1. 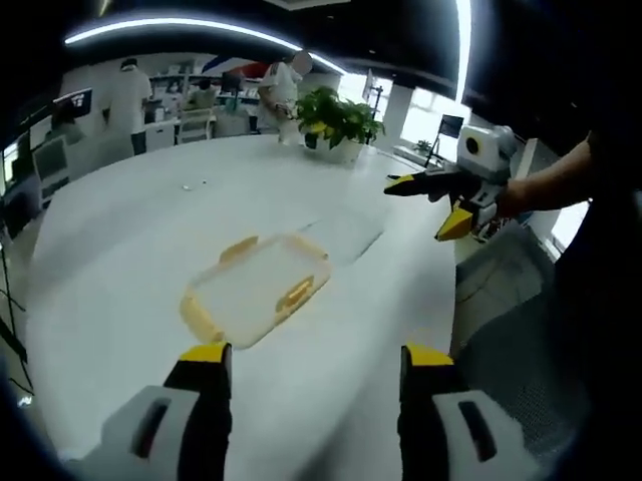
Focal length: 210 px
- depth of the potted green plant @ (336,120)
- Close to 71.0 cm.
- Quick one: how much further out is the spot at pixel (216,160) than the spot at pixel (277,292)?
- Around 36.6 cm, I think.
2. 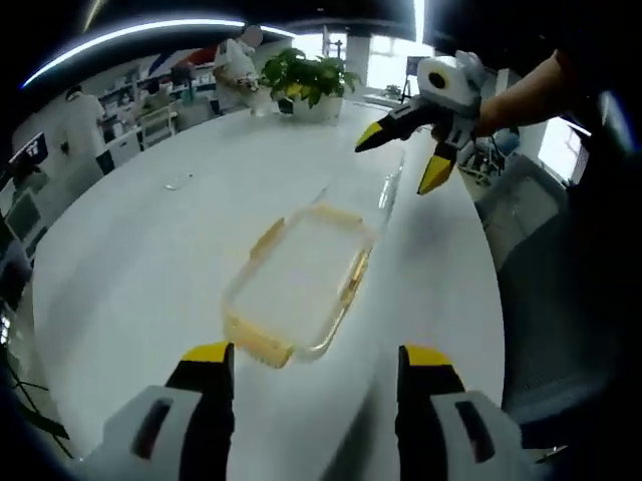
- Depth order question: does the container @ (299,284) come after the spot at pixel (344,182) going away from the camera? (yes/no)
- No.
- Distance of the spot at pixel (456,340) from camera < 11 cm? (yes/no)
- No.
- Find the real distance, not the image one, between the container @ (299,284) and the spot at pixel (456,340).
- I get 17.5 cm.
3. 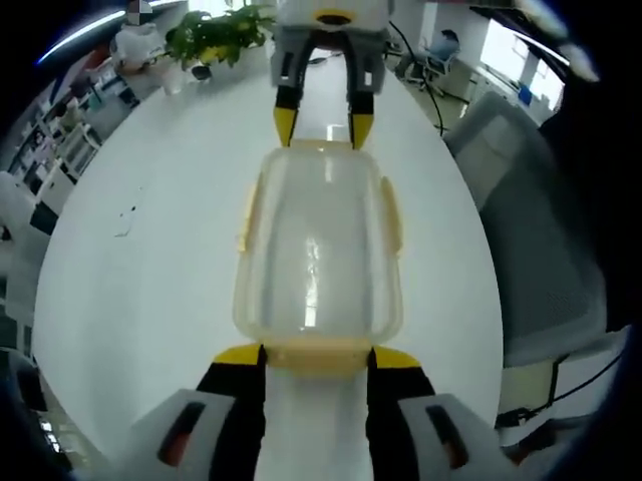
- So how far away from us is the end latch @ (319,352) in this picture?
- It's roughly 10.6 cm from the lens.
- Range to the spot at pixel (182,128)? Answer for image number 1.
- Its depth is about 216.6 cm.
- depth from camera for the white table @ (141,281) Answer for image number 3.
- Looks like 21.5 cm.
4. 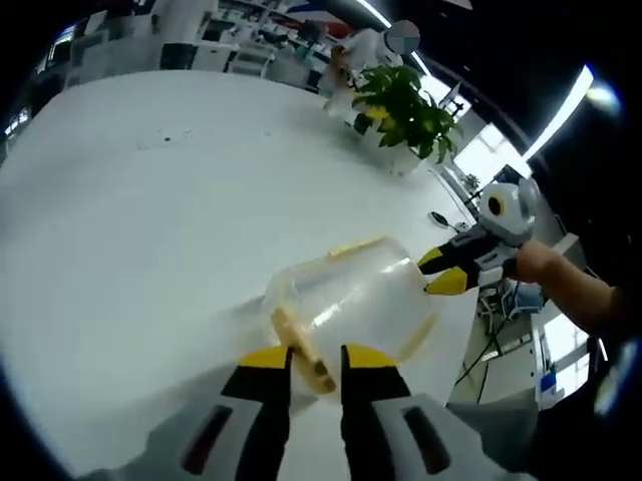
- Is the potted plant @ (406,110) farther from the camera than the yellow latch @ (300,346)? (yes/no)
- Yes.
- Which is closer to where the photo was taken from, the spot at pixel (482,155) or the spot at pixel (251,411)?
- It's the spot at pixel (251,411).
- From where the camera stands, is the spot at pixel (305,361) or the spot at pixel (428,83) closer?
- The spot at pixel (305,361) sits closer.
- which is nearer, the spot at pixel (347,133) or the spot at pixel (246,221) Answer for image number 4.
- That would be the spot at pixel (246,221).
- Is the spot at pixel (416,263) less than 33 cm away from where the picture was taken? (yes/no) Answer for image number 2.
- Yes.
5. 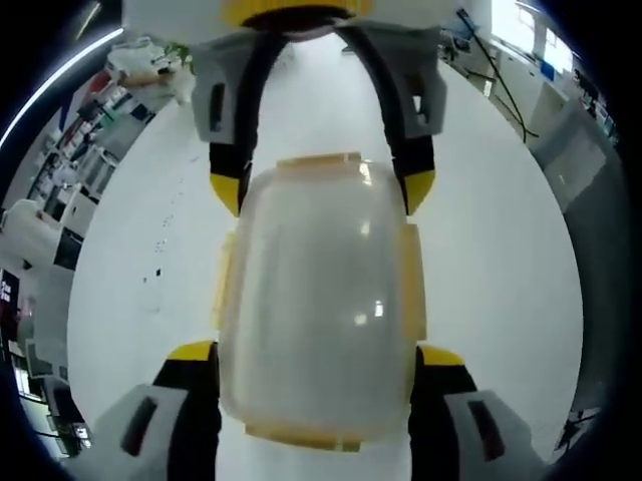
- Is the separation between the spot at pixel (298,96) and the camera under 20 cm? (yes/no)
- No.
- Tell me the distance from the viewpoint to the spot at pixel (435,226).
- It's roughly 18.0 cm from the lens.
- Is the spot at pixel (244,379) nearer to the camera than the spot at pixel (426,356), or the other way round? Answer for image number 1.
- The spot at pixel (426,356), by the look of it.
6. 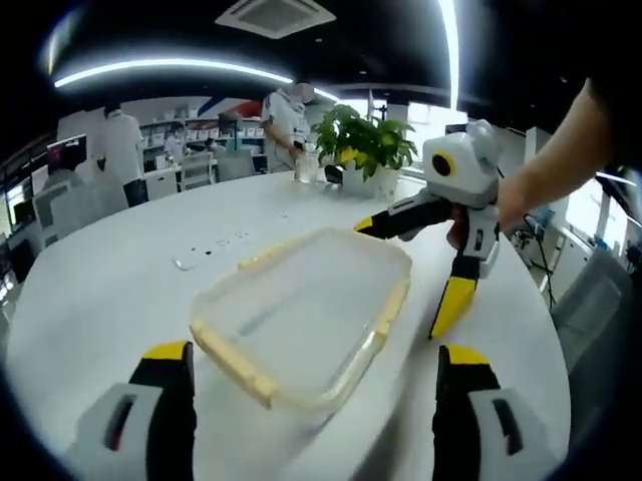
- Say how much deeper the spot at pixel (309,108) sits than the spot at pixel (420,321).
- About 490.4 cm.
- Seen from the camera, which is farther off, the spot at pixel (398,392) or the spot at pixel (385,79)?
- The spot at pixel (385,79).
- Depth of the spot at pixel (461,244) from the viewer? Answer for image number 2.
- 26.9 cm, roughly.
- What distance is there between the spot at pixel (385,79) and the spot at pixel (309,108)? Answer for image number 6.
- roughly 235.2 cm
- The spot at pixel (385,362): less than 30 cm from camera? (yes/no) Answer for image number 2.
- Yes.
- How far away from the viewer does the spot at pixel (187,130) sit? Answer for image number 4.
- The spot at pixel (187,130) sits about 27.5 cm away.
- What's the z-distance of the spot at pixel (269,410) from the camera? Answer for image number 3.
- Approximately 16.0 cm.
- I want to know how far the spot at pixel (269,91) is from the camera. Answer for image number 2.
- Maybe 76.6 cm.
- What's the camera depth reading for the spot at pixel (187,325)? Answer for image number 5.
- Somewhere near 19.0 cm.
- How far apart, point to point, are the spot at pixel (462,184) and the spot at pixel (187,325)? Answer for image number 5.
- Looks like 34.5 cm.
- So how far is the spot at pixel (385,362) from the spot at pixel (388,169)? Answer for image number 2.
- roughly 39.1 cm
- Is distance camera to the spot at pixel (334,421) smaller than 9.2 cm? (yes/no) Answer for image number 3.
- No.
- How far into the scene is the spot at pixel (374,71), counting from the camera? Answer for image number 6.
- That's 336.3 cm.
